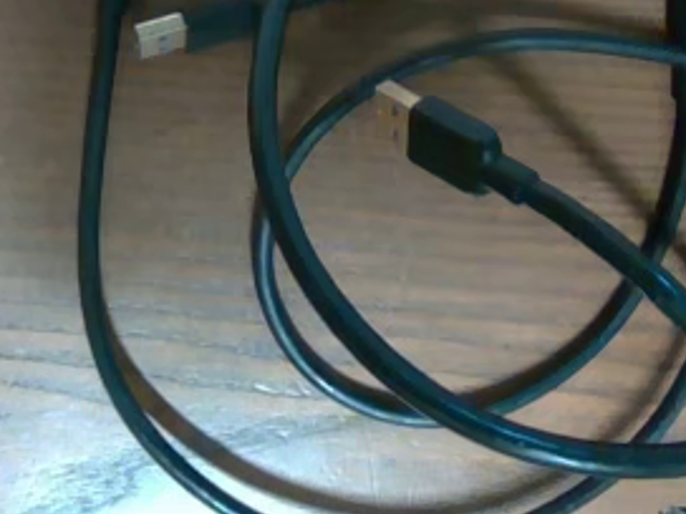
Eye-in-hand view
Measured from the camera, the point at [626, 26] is 24.4 cm away.
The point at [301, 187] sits 22.8 cm from the camera.
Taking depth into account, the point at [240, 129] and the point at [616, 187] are 10.9 cm apart.
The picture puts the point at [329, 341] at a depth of 23.2 cm.
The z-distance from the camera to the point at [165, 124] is 22.0 cm.
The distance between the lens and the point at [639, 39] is 24.0 cm.
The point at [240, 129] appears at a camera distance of 22.4 cm.
